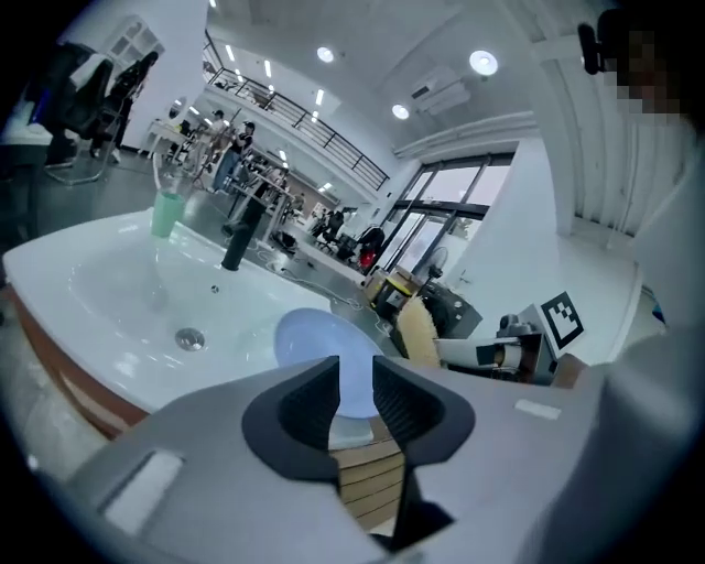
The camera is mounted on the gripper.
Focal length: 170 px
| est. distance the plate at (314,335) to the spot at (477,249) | 8.8 feet. |
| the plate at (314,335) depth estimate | 1.1 feet. |
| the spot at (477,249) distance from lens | 7.0 feet. |
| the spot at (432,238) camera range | 10.8 feet. |
